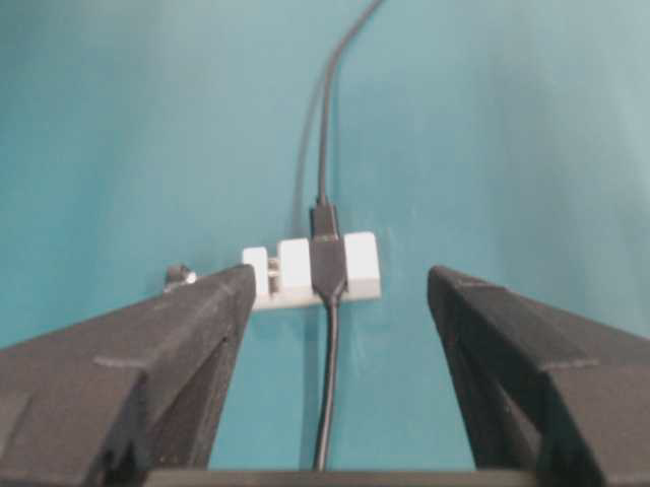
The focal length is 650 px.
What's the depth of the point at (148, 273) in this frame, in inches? 13.2 inches
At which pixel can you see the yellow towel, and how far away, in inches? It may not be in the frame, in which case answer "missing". missing
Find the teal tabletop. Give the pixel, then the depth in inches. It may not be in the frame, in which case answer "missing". (528, 123), 14.2 inches
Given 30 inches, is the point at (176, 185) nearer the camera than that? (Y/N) Y
